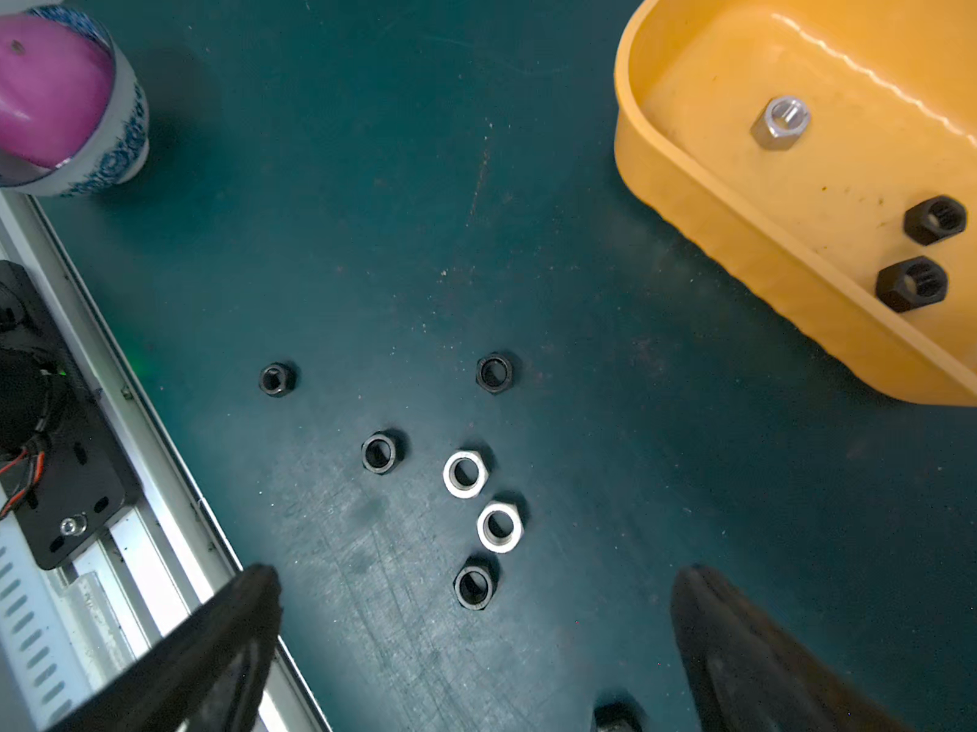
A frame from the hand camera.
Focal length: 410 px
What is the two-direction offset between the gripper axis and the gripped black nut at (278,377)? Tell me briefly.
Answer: Move the gripper 11.9cm to the left and 3.7cm down.
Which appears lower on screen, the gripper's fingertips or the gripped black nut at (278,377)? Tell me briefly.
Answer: The gripper's fingertips are lower in the 2D image.
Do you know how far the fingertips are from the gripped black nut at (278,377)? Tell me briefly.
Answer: Looks like 20.5cm.
